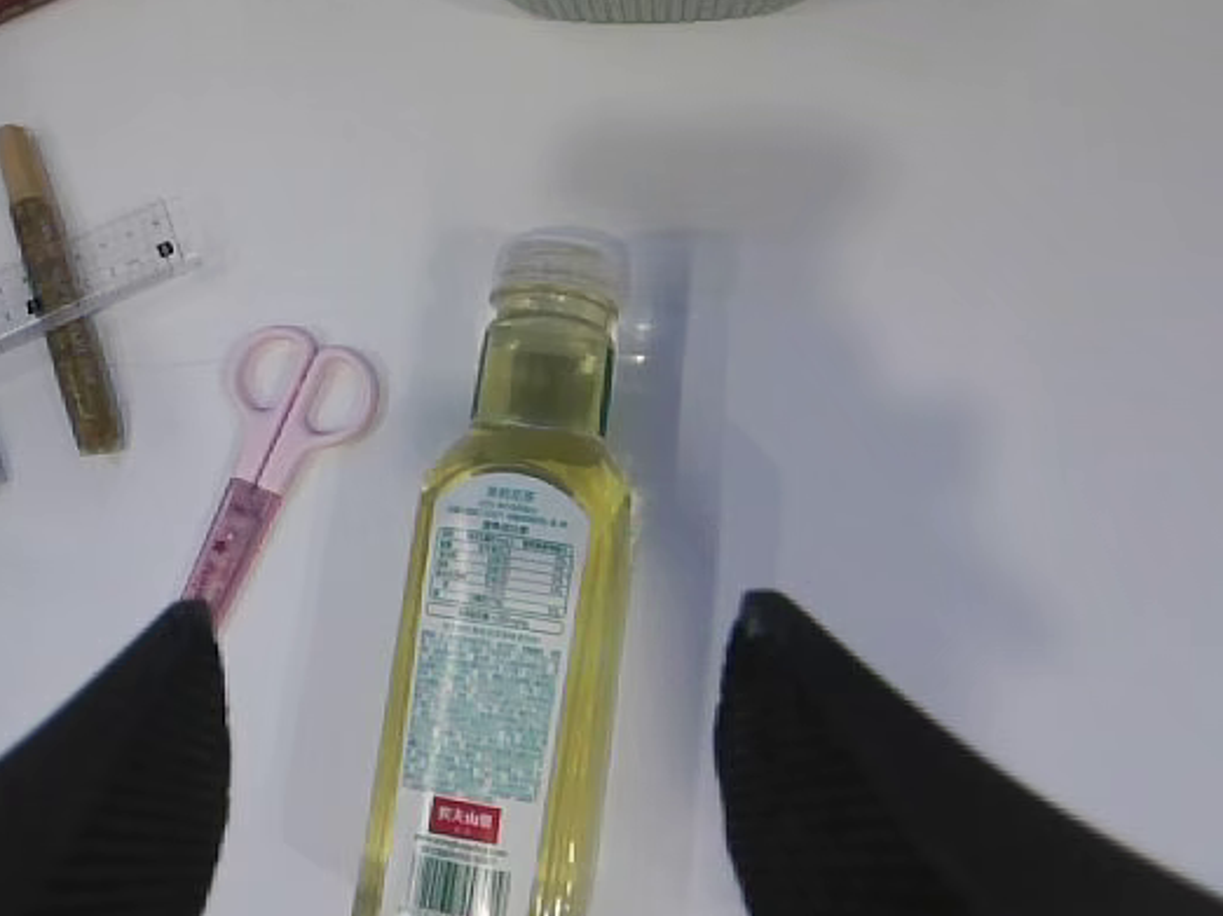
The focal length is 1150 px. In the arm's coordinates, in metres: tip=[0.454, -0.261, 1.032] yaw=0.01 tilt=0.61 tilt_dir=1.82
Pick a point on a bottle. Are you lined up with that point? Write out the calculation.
Bottle: pixel (509, 645)
Spot straight below the gripper: (569, 601)
Error right in the image ≈ -0.016 m
Error up in the image ≈ -0.012 m
Image right, in the arm's axes = (cos(yaw), sin(yaw)) = (cos(0.01), sin(0.01)) = (1.000, 0.010)
Image up, in the arm's axes = (-sin(yaw), cos(yaw)) = (-0.010, 1.000)
Move = error right * image right + error up * image up = -0.016 * (1.000, 0.010) + (-0.012) * (-0.010, 1.000) = (-0.016, -0.012) m
Goal = tip + move = (0.454, -0.261) + (-0.016, -0.012) = (0.438, -0.273) m
Length of the move = sqrt((-0.016)^2 + (-0.012)^2) = 0.02000 m
Lined up (within 0.02 m)? 0.02000 >= 0.02, so no
